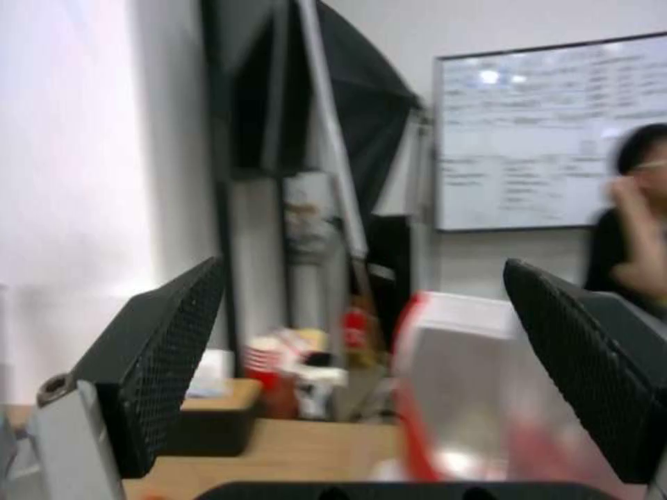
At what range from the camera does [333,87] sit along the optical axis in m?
1.096

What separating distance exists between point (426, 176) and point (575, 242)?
1.151 m

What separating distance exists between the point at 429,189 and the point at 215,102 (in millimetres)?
1971

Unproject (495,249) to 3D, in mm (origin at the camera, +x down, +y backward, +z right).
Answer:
(6, -2559, 1226)

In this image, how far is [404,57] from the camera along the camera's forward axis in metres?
2.254

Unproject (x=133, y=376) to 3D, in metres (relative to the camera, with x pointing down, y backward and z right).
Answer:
(0.020, -0.070, -0.042)

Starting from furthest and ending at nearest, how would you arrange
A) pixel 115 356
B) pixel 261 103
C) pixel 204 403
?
pixel 261 103
pixel 204 403
pixel 115 356

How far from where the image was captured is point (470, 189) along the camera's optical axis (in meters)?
2.311

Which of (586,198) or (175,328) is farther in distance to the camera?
(586,198)

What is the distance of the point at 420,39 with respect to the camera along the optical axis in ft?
7.272

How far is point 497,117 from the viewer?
2.206 m

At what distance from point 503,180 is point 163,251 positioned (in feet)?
7.125

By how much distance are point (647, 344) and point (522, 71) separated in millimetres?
2501

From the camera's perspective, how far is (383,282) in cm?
281.1

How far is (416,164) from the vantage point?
2425 mm

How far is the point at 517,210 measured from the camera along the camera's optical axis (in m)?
2.289

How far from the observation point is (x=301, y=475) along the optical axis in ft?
2.005

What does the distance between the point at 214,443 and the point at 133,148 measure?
0.467 m

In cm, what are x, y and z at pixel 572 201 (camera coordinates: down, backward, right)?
(-23.9, -223.3, 159.6)

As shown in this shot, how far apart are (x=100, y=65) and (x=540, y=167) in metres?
2.406

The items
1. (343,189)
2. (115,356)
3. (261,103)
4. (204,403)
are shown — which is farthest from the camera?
(343,189)

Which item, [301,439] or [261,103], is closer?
[301,439]

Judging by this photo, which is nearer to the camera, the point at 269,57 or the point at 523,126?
the point at 269,57
